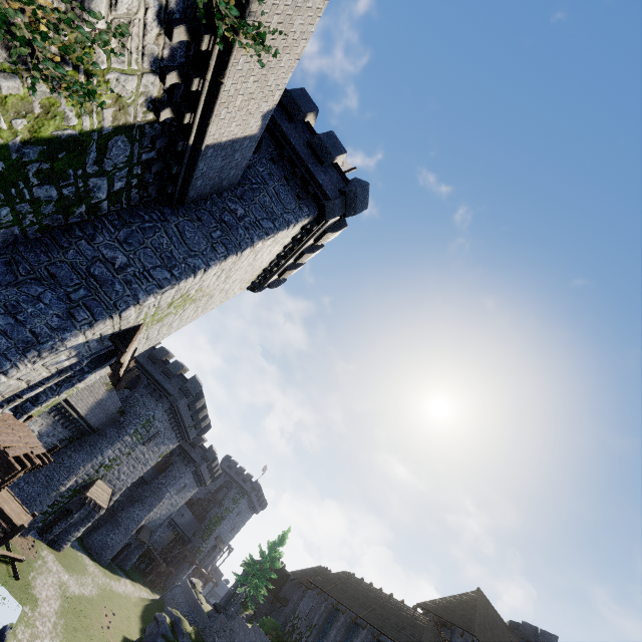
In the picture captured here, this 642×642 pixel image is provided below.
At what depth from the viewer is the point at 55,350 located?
9.02 metres

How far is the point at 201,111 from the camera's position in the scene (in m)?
8.45

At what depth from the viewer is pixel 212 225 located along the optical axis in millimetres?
12305

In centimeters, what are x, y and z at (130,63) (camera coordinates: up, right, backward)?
(523, -387, -653)

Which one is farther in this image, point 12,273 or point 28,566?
point 28,566

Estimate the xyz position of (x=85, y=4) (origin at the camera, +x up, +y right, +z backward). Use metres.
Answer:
(5.12, -3.81, -5.20)

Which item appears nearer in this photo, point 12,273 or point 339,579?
point 12,273

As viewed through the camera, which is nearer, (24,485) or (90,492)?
(24,485)

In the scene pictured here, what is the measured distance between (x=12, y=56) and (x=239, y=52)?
169 inches

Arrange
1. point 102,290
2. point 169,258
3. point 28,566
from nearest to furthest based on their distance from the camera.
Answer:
point 102,290 < point 169,258 < point 28,566

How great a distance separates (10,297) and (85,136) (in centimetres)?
458

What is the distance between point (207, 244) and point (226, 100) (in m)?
4.89

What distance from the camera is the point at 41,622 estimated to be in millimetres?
19516

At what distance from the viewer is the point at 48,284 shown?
29.7ft

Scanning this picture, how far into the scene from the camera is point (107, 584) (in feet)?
115

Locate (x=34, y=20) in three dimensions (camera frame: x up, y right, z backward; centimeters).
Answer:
(435, -415, -465)

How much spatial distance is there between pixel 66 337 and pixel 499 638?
48.3 meters

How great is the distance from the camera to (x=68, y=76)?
5.74 meters

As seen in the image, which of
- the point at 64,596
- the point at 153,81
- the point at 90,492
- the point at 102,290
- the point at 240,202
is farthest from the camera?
the point at 90,492

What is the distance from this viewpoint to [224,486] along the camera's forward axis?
7119 centimetres

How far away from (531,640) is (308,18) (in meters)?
60.8

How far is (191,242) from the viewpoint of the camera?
38.2 feet

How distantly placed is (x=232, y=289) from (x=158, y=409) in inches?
760
